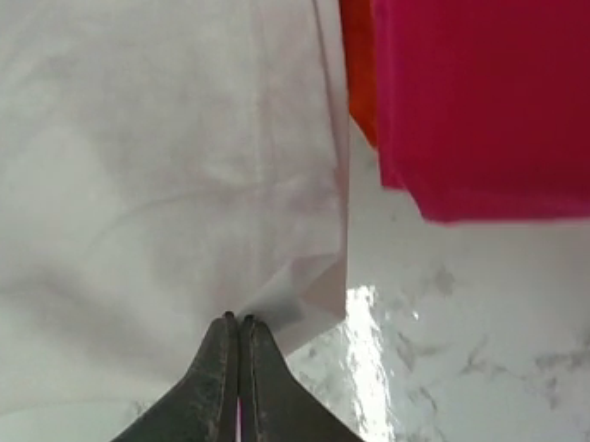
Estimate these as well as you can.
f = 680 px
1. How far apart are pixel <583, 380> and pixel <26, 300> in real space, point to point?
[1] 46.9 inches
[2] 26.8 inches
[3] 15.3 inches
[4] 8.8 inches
4
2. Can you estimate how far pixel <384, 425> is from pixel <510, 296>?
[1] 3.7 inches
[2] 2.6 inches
2
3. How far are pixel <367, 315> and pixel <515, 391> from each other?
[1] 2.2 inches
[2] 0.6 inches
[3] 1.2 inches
1
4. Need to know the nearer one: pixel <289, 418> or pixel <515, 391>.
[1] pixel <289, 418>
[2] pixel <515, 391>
1
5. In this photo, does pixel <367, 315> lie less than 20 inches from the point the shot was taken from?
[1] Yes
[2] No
1
